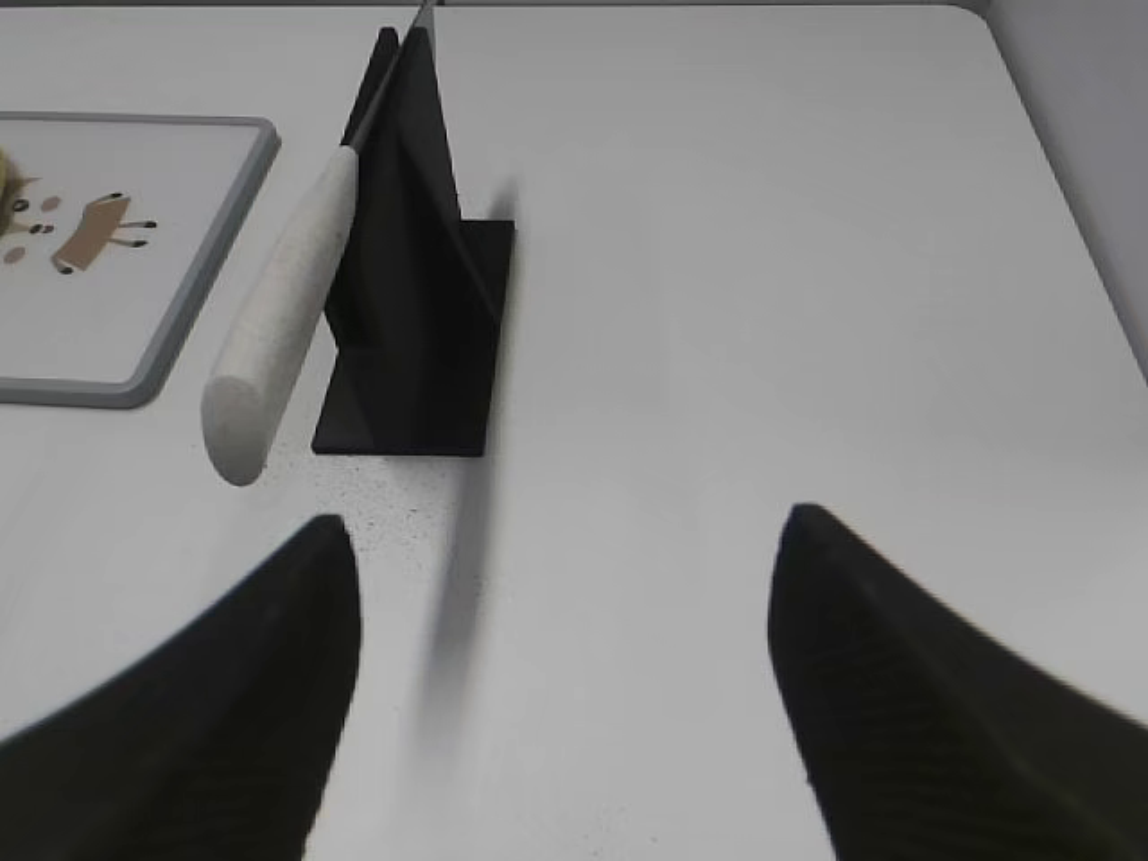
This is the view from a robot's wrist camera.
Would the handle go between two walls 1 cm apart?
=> No
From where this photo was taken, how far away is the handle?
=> 25.2 cm
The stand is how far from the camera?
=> 39.0 cm
